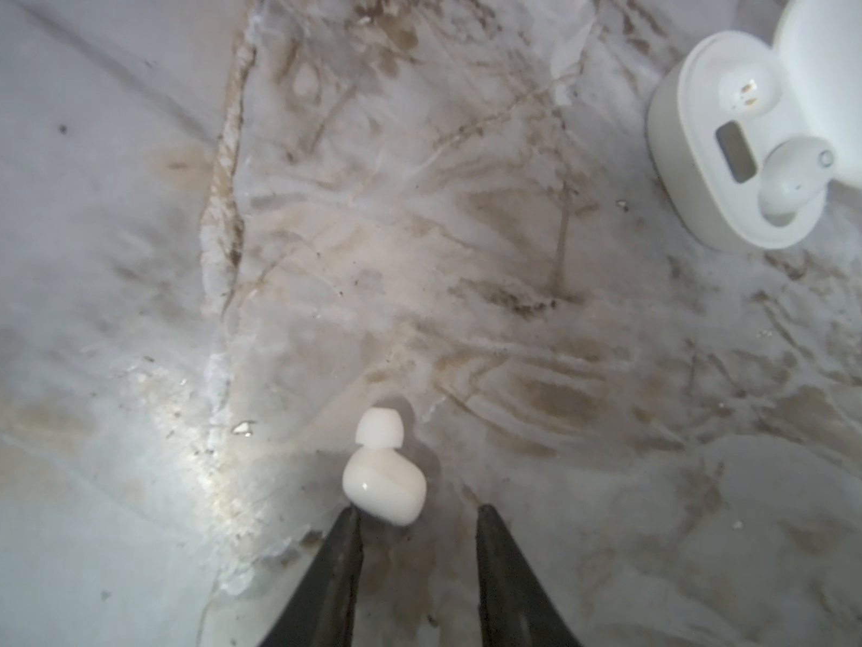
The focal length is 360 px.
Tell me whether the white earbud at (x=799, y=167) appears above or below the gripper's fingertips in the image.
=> above
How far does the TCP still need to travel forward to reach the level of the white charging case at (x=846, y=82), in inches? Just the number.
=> 2.3
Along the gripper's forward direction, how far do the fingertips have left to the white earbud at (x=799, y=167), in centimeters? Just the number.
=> 4.3
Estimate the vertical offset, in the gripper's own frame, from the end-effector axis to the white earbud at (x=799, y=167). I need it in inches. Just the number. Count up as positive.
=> +3.1
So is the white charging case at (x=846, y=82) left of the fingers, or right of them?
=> right
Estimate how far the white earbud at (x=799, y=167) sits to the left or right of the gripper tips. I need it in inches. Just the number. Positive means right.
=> +4.0
